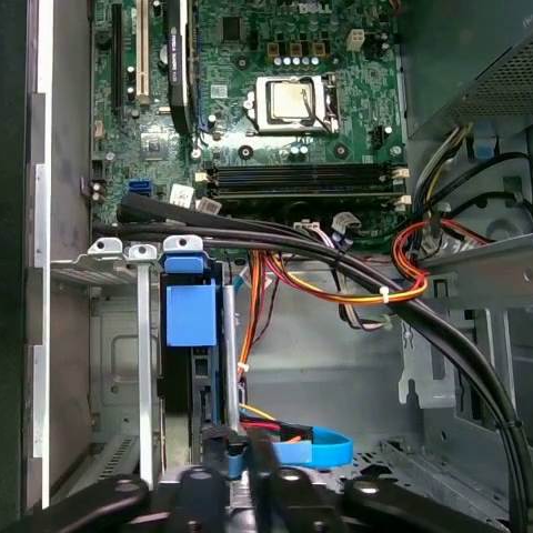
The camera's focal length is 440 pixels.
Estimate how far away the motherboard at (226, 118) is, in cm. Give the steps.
Real size ≈ 24.5 cm
Opposite edges: (92, 118), (401, 118)
Size in pixels = 401 − 92 = 309 px
Distance from the camera = focal length × real size ÷ size in pixels = 440 × 24.5 ÷ 309 = 34.9 cm
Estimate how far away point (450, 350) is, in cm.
23.3
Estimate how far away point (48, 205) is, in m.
0.185
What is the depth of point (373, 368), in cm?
34.3
